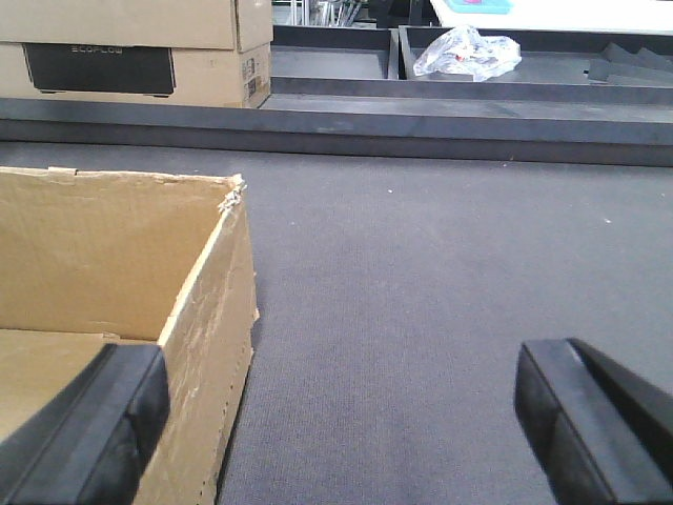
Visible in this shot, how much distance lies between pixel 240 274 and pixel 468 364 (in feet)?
0.848

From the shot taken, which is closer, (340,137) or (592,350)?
(592,350)

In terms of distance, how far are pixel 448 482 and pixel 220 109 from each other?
706 millimetres

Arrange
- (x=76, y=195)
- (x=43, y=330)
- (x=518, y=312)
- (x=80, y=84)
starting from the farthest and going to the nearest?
1. (x=80, y=84)
2. (x=518, y=312)
3. (x=43, y=330)
4. (x=76, y=195)

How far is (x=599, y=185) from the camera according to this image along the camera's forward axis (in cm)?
84.7

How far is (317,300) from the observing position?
60.1 cm

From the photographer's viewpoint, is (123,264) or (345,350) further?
(345,350)

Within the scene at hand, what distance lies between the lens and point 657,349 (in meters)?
0.537

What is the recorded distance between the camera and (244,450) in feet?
1.375

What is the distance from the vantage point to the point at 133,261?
17.30 inches

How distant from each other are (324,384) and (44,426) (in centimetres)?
43.1

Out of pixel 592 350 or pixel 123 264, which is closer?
pixel 592 350

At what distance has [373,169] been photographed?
2.926 ft

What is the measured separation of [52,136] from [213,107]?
0.284 meters

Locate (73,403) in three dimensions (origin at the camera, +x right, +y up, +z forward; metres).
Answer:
(-0.043, -0.028, 0.085)

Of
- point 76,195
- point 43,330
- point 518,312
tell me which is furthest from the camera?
point 518,312

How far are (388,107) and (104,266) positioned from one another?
65.4 centimetres

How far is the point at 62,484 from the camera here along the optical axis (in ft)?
0.228

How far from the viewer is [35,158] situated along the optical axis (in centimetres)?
85.2

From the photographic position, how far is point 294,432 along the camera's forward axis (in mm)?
441

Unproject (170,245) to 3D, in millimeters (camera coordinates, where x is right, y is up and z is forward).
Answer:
(-134, -9, 422)

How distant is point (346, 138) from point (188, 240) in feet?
1.852

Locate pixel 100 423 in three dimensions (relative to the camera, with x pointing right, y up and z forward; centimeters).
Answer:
(-3.7, -3.0, 8.1)
